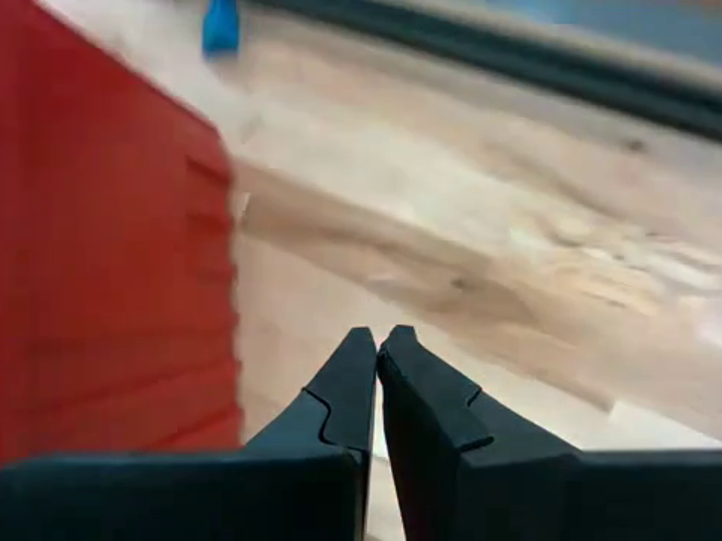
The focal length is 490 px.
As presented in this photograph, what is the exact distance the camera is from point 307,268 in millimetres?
320

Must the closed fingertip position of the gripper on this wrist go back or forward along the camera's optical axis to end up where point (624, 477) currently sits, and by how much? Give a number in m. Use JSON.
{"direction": "back", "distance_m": 0.074}

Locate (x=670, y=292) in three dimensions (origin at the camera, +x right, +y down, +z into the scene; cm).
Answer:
(17.1, 1.2, 27.7)

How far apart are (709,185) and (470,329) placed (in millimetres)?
153

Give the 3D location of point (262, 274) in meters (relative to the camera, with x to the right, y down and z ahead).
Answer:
(-0.067, 0.002, 0.326)

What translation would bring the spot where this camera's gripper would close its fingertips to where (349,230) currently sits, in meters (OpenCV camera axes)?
(-0.013, -0.043, 0.207)

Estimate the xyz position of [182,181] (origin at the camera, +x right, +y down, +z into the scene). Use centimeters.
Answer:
(-9.8, -4.9, 26.3)

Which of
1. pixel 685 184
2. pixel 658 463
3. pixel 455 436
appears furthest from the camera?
pixel 685 184

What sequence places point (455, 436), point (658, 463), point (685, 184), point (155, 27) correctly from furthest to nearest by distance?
point (155, 27) > point (685, 184) > point (455, 436) > point (658, 463)

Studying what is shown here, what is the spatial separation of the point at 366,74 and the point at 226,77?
102 millimetres

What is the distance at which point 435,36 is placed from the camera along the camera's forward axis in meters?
0.30

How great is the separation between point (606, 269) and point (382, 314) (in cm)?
13.2

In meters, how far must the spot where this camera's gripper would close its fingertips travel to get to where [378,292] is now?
0.20

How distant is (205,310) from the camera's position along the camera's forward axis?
279 millimetres

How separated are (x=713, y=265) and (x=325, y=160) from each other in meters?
0.23

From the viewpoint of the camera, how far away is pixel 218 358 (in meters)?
0.29

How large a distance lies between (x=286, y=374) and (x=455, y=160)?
0.17 m

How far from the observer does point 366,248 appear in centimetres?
31.3

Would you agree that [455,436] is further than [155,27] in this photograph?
No

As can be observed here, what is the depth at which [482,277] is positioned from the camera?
29.8 centimetres

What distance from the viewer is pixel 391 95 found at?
316 mm

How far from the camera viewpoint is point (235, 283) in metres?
0.33

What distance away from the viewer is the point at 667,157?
282mm

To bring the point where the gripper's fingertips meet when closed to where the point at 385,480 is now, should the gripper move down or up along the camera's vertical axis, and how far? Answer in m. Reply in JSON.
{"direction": "down", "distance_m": 0.112}

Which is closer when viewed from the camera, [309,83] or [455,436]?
[455,436]

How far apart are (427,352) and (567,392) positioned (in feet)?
0.74

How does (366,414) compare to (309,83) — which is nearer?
(366,414)
